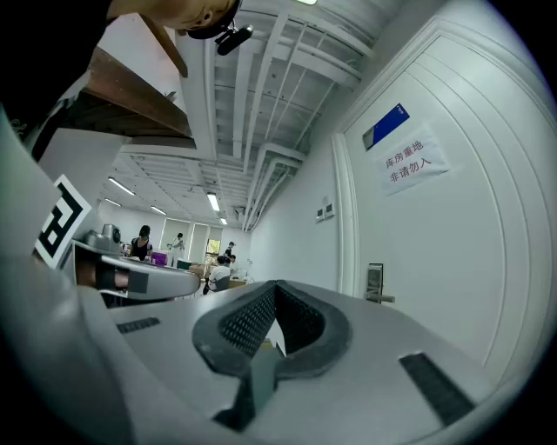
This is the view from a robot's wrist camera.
<question>The point at (293,227) to the lock plate @ (374,282), how far?
(A) 613 centimeters
(B) 189 centimeters
(C) 105 centimeters
(D) 340 centimeters</question>
<answer>C</answer>
<question>Tell me whether the lock plate @ (374,282) is closer to the camera than the point at (321,263).
(A) Yes
(B) No</question>
<answer>A</answer>
<question>Tell me how far it is between the point at (285,103) and the point at (171,187).
(A) 330 centimeters
(B) 491 centimeters</question>
<answer>A</answer>
<question>What's the range from the camera to the point at (218,248)?
(A) 63 centimeters
(B) 222 centimeters
(C) 118 centimeters
(D) 416 centimeters</question>
<answer>D</answer>
